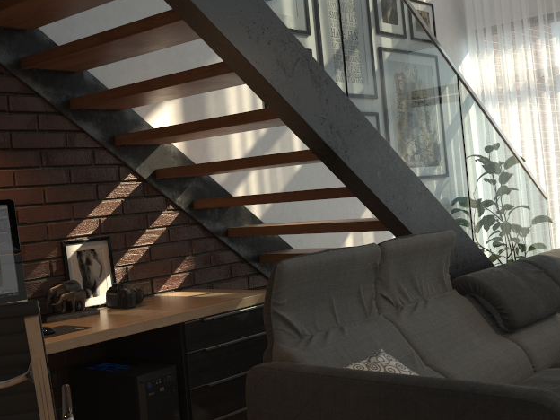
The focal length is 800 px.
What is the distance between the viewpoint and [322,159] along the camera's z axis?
3315mm

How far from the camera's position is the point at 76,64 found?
11.4 ft

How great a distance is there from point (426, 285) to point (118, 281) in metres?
1.46

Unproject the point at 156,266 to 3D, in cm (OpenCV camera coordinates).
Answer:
(-63, 29, 406)

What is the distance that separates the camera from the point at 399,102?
12.3 ft

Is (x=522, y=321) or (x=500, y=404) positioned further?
(x=522, y=321)

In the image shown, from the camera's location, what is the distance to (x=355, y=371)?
8.02 ft

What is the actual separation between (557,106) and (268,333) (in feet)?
14.9

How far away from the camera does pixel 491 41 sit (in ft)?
21.9

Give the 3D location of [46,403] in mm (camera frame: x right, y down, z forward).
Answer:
(-623, 515, 2117)

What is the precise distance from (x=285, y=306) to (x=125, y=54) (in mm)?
1342

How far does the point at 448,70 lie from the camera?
13.6 ft

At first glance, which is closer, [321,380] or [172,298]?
[321,380]

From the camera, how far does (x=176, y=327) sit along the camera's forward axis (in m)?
3.39

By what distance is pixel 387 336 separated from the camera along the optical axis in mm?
3080

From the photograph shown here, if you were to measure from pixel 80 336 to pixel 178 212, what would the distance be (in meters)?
1.34

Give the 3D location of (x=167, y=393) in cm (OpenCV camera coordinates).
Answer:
(-47, 76, 331)

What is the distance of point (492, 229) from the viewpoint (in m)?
4.43

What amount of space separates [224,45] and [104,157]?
1262mm

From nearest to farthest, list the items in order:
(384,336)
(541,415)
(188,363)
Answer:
(541,415) → (384,336) → (188,363)

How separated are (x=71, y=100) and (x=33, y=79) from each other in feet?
0.69

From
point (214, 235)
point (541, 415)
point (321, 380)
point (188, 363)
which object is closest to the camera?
point (541, 415)

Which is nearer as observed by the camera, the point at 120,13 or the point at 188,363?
the point at 188,363
